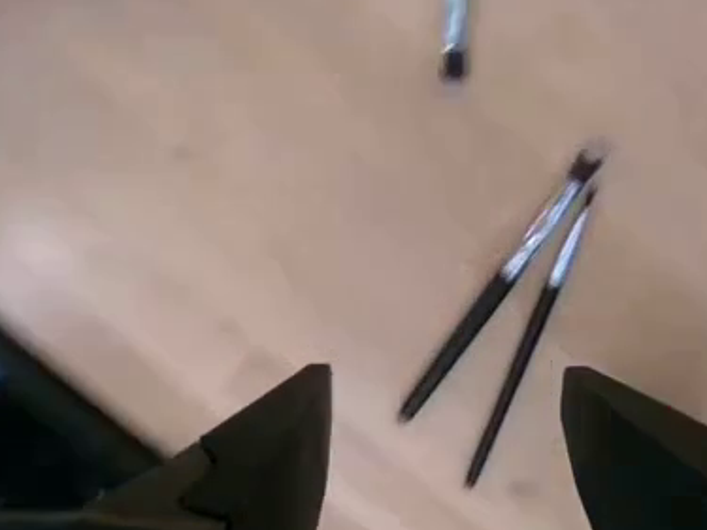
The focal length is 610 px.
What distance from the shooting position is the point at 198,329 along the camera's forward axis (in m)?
0.282

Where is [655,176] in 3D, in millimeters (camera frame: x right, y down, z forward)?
(102, -30, 201)

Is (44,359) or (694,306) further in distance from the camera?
(44,359)

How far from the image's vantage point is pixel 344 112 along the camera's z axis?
22.5 centimetres

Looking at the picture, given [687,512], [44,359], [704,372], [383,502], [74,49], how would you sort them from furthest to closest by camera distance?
[44,359] > [383,502] > [74,49] > [704,372] > [687,512]

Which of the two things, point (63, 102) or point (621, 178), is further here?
point (63, 102)

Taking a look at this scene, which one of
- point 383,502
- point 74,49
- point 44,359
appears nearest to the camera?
point 74,49

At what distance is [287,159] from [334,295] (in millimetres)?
58

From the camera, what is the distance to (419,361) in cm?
25.4

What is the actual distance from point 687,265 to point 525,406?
8.5 centimetres

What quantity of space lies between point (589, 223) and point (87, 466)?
28.0 cm

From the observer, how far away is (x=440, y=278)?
0.238 m

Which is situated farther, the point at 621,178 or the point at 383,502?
the point at 383,502

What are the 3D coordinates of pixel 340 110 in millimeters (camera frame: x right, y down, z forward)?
(-4, -56, 226)

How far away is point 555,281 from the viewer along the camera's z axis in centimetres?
22.3

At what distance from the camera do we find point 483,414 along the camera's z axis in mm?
254

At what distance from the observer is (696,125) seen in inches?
7.53

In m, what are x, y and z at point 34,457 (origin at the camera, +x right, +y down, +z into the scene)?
(-0.172, 0.104, 0.339)

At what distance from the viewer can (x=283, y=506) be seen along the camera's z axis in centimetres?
7.5

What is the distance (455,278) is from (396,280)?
24 millimetres

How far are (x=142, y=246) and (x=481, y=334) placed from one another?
15.1 cm

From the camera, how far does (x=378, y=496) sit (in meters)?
0.288

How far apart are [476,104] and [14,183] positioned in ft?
0.677
